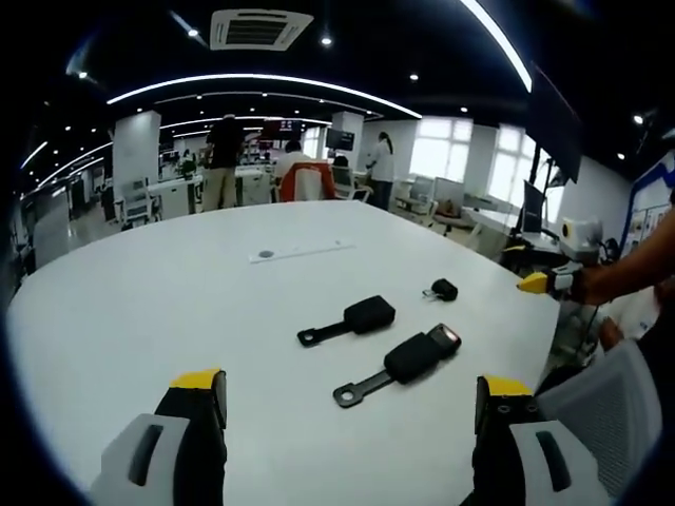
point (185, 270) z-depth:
0.43m.
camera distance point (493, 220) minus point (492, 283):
1.20m.
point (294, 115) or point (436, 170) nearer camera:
Point (436, 170).
